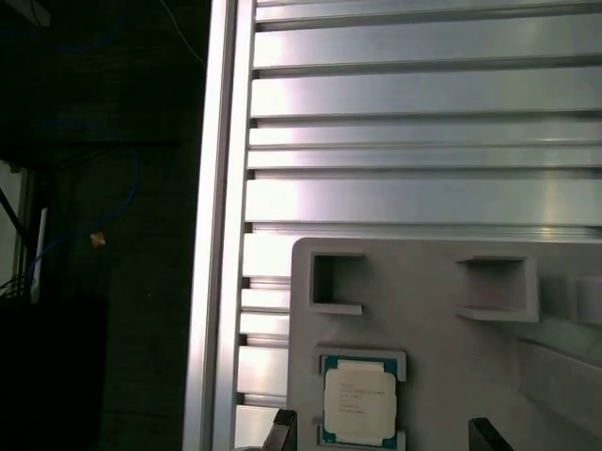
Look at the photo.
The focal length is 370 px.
> I want to know how far pixel column 266, row 207 is from the camera.
272 millimeters
> Point to the cpu, then give the depth in mm. If it isn't there, say NOT_FOUND.
column 357, row 401, 239 millimeters
